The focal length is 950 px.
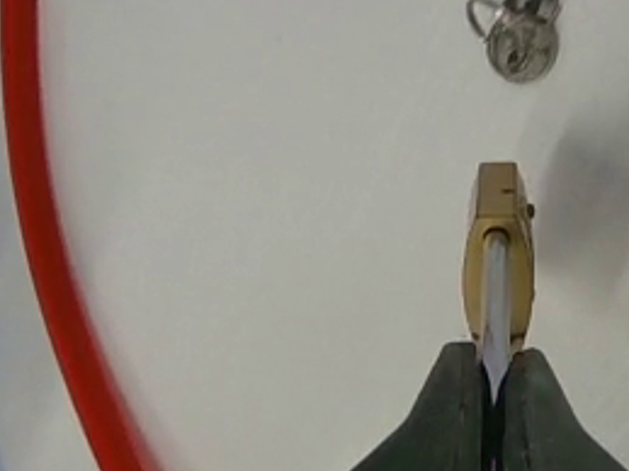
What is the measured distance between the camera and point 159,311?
0.334 metres

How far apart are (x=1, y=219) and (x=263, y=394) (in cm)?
20.0

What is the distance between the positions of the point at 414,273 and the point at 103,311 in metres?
0.166

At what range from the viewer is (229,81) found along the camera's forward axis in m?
0.298

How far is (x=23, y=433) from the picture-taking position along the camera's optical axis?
0.424 m

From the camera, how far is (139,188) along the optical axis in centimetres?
34.3

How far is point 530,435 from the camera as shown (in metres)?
0.100

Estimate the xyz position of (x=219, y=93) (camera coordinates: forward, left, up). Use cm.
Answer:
(30.3, 2.8, 4.3)

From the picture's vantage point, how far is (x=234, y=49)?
11.69 inches

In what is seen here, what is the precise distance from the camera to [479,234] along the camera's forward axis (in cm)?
16.7

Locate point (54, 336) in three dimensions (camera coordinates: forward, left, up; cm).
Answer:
(37.3, 9.3, -3.7)

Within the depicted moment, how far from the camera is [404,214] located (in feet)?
0.780

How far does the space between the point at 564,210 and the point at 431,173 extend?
0.042 metres

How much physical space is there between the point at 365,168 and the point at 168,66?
0.346 ft

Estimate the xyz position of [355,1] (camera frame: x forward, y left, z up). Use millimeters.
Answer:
(252, -11, 61)

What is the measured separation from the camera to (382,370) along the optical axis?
244mm

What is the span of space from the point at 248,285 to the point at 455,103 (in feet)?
0.319

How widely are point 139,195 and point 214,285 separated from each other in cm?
5.5
